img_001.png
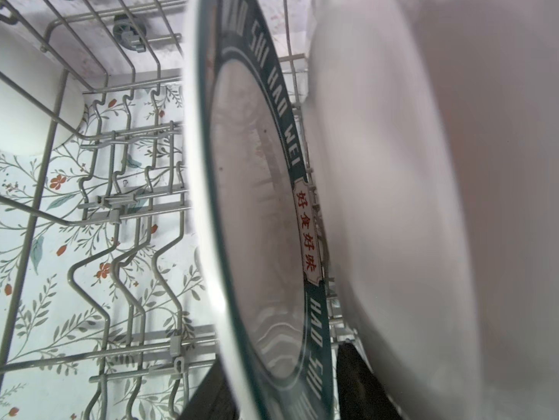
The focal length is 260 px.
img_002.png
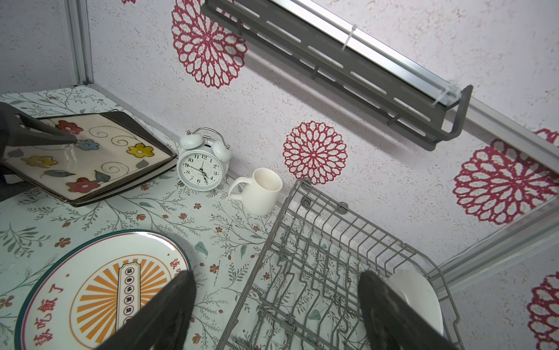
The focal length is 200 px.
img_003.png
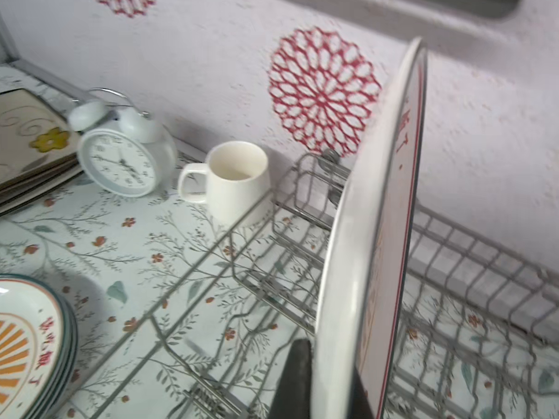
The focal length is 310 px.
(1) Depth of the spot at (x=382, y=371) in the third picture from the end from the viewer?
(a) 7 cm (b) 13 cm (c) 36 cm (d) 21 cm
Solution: (a)
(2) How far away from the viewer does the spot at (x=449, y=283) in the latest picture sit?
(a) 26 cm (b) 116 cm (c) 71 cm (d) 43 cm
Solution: (d)
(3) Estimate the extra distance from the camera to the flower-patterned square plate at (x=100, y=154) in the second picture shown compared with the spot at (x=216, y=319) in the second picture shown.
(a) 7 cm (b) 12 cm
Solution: (a)
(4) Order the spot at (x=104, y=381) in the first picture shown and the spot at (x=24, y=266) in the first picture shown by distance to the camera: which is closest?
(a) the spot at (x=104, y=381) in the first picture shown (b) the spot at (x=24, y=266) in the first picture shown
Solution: (a)
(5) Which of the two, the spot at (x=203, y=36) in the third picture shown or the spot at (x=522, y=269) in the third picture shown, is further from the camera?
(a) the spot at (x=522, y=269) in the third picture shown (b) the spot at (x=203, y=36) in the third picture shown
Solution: (b)
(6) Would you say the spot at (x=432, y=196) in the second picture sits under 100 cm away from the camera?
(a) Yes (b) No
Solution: (a)
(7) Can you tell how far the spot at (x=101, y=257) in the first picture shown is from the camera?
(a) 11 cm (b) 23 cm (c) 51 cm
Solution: (b)
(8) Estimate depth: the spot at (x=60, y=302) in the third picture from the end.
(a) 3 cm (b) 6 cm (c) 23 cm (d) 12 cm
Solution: (c)
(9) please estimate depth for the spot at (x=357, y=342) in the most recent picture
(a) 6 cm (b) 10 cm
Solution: (a)
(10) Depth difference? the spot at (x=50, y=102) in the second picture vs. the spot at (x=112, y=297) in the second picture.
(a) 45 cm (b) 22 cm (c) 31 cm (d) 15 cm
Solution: (b)
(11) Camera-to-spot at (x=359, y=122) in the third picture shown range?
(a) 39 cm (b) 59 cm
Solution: (a)
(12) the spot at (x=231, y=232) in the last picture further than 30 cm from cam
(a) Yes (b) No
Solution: (a)
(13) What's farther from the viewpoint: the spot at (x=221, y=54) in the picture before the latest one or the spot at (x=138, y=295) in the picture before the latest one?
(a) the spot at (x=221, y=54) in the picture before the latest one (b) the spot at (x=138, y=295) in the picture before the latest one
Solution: (a)
